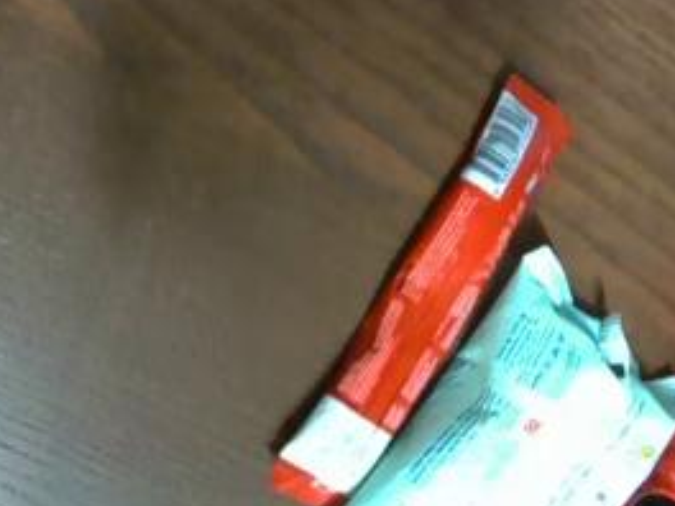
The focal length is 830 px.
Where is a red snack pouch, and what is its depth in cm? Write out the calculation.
Pixel: (400, 348)
Opposite edges: (306, 502), (549, 100)
Size in the image = sqrt((549 - 306)^2 + (502 - 100)^2) = 470 px
True size: about 15.5 cm
Depth = focal length * true size / size in the image = 830 * 15.5 / 470 = 27.4 cm
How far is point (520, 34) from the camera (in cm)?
28.0
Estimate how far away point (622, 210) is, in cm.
29.0
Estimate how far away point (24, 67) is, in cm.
25.1
